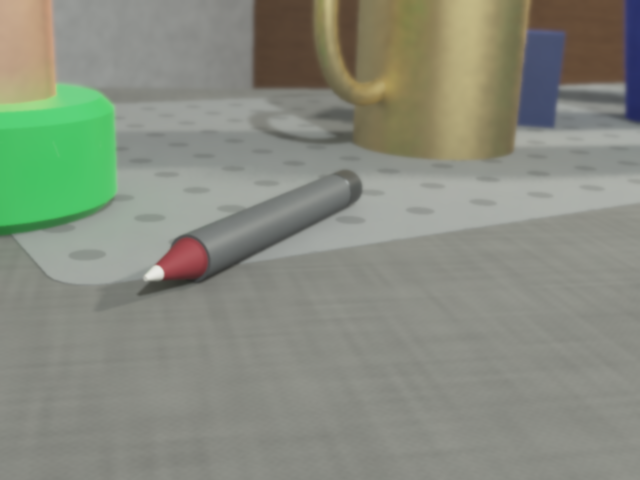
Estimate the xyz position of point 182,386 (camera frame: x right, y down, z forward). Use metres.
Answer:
(-0.025, 0.027, 0.154)

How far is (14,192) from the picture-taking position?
23.3 cm

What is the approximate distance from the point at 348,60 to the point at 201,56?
70.4 centimetres

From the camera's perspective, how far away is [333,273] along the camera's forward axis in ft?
0.71

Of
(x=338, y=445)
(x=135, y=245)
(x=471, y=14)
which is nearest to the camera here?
(x=338, y=445)

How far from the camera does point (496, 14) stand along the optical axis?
14.02 inches

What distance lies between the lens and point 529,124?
1.552 ft

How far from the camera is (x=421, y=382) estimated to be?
15.9cm

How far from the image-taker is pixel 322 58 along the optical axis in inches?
13.75

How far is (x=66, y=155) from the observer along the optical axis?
0.794 ft

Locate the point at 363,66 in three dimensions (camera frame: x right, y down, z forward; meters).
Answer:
(0.020, -0.079, 0.382)

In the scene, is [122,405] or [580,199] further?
[580,199]

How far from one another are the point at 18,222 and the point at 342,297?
0.10 metres

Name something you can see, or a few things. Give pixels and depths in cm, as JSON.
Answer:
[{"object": "marker", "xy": [255, 228], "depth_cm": 22.2}]

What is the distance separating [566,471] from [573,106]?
1.560ft

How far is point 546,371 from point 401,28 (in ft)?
0.74

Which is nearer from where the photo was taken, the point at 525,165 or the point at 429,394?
the point at 429,394

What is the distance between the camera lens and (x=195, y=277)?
20.4 centimetres
